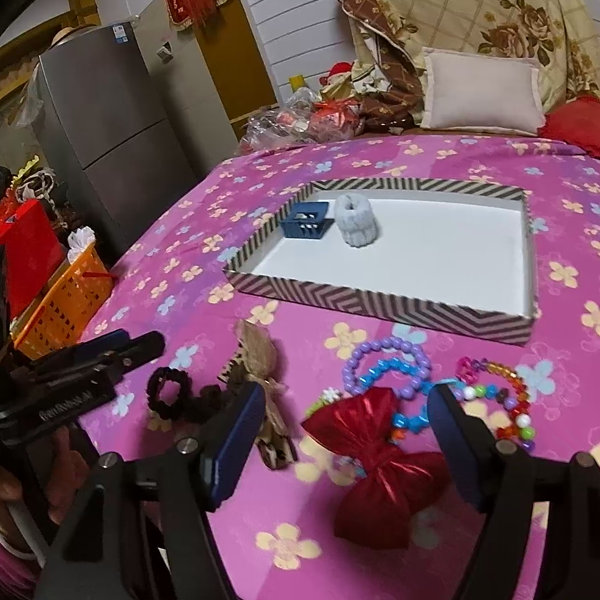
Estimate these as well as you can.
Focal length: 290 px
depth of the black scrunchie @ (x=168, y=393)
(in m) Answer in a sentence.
The camera is separated from the black scrunchie @ (x=168, y=393) by 0.269 m.
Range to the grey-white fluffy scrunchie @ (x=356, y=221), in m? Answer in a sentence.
From where the picture was taken, the grey-white fluffy scrunchie @ (x=356, y=221) is about 0.320 m away.
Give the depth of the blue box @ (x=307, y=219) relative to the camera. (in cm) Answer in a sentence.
The blue box @ (x=307, y=219) lies at roughly 39.3 cm from the camera.
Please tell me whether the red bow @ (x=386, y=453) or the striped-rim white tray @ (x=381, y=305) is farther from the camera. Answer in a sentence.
Seen from the camera, of the red bow @ (x=386, y=453) and the striped-rim white tray @ (x=381, y=305) the further one is the striped-rim white tray.
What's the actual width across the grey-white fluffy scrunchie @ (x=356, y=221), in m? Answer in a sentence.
The real width of the grey-white fluffy scrunchie @ (x=356, y=221) is roughly 0.046 m.
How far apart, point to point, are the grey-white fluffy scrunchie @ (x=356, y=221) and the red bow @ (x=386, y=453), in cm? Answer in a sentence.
The red bow @ (x=386, y=453) lies at a distance from the grey-white fluffy scrunchie @ (x=356, y=221) of about 24.6 cm.
